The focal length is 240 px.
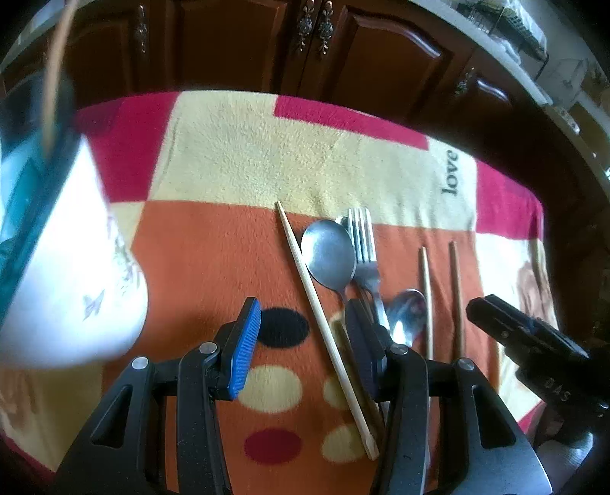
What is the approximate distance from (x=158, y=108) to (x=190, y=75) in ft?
1.42

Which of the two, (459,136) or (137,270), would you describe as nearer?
(137,270)

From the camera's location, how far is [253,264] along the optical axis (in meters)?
0.16

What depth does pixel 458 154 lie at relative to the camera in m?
0.21

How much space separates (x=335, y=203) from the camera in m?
0.20

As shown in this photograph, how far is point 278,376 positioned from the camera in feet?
0.43

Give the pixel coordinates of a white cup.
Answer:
(76, 274)

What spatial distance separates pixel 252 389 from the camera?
12.4cm

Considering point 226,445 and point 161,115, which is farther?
point 161,115

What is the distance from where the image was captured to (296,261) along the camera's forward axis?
0.17 metres

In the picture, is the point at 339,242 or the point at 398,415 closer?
the point at 398,415

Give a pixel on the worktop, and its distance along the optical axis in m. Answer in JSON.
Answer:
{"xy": [228, 160], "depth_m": 0.176}

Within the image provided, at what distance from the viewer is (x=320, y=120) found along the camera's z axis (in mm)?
187

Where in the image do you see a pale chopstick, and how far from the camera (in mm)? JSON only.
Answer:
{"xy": [324, 327], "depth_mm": 148}

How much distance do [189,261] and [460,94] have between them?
29.71 inches

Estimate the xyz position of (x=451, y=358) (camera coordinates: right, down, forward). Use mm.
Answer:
(128, 93, 155)

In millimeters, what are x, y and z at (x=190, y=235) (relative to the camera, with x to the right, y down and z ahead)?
(-82, -10, 160)

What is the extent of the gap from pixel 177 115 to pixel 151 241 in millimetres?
112

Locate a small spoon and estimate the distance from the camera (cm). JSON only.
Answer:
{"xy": [408, 312], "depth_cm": 15.3}

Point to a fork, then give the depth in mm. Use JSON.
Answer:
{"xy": [363, 248], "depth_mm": 178}

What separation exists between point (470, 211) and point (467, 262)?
0.205 ft

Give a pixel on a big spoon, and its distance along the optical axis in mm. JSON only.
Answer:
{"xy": [329, 257], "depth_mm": 171}

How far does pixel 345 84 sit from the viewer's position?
0.48 meters
